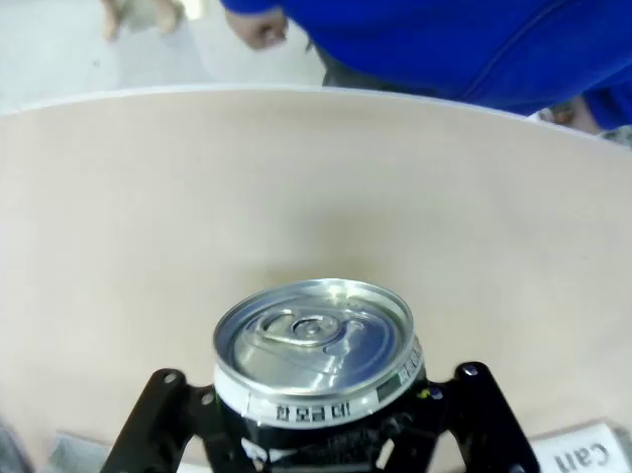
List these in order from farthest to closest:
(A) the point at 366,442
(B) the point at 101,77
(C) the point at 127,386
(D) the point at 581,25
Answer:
(B) the point at 101,77
(C) the point at 127,386
(D) the point at 581,25
(A) the point at 366,442

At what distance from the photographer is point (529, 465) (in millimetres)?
65

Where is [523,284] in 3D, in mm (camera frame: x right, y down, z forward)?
(158, 36, 245)

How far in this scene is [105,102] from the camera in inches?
8.77

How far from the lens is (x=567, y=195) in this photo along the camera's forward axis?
236 mm

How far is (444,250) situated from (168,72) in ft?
3.813

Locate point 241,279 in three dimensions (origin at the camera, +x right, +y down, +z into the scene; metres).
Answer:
(-0.050, 0.029, 0.242)

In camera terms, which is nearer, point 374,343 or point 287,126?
point 374,343

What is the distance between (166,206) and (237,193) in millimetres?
52

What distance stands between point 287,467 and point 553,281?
258mm

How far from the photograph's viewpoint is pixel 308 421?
0.270 ft

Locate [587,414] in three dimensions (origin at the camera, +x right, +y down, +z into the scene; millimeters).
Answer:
(278, 179, 266)

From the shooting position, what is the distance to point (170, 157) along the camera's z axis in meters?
0.229

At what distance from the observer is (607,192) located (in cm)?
23.6

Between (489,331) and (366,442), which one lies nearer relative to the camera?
(366,442)

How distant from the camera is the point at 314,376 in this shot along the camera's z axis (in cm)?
9.2

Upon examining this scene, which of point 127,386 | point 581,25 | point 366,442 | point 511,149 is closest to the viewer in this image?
point 366,442

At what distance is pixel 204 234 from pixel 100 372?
157 millimetres

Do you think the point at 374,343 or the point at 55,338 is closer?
the point at 374,343

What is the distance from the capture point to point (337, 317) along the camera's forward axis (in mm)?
114

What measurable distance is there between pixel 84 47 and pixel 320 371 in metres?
1.501

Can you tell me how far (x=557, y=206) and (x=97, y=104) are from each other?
35.4cm

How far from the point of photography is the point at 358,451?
8.3 centimetres
